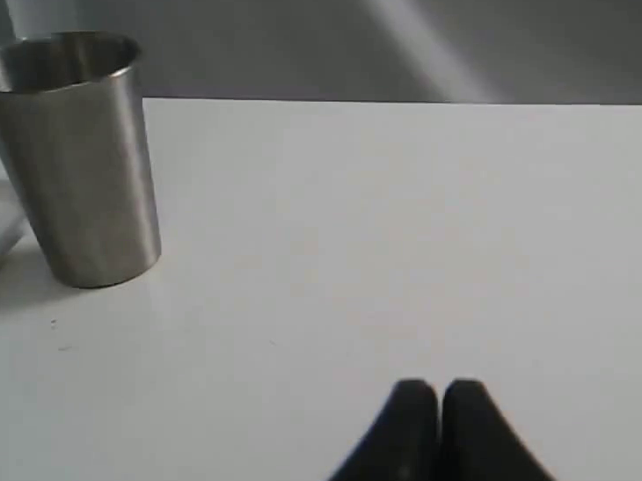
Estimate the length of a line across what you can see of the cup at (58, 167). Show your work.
Physical size ≈ 14.0 cm
Opposite edges: (45, 37), (71, 286)
Size in pixels = sqrt((71 - 45)^2 + (286 - 37)^2) = 250 px
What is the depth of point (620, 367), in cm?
40.2
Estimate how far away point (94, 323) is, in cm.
42.4
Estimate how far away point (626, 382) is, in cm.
39.1
